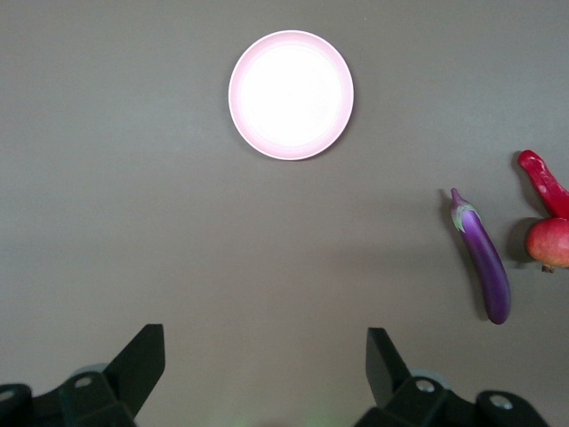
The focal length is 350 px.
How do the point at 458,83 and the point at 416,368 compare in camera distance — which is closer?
the point at 458,83

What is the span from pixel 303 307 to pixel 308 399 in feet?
0.62

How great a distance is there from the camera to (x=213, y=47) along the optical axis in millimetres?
559

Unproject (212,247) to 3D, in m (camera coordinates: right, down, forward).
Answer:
(-0.134, 0.054, 0.615)

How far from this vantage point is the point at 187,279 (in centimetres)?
62.8

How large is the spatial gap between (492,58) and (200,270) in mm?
600

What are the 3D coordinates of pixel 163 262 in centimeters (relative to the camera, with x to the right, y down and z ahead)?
(-22.6, 8.3, 62.6)

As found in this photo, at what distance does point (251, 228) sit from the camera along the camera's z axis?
1.984 ft

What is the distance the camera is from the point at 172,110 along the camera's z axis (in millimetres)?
580

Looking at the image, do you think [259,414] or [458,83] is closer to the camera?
[458,83]

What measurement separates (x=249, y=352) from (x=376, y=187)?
382 millimetres

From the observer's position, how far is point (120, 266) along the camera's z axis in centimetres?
63.2

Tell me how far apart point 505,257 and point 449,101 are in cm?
28.2

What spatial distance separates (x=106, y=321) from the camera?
65.2 cm

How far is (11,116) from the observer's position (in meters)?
0.60

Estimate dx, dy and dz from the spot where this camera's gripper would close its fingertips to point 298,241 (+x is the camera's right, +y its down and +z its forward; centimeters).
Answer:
(3.0, -2.0, 43.9)

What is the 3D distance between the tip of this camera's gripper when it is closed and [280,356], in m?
0.52

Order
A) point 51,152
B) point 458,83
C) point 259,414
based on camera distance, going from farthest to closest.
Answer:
point 259,414, point 51,152, point 458,83

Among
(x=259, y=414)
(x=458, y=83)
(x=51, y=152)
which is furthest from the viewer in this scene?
(x=259, y=414)

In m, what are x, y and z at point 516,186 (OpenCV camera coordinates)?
(0.381, -0.052, 0.569)

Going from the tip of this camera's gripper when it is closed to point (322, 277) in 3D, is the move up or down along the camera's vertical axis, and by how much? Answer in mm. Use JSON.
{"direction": "down", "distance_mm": 44}

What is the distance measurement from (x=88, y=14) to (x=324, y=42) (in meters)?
0.39

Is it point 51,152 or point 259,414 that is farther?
point 259,414

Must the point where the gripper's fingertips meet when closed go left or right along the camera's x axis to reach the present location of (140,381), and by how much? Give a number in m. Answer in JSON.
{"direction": "left", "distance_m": 0.044}

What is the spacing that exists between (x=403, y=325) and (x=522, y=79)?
0.45m

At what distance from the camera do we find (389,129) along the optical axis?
22.19 inches

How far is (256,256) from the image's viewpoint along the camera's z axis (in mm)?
613
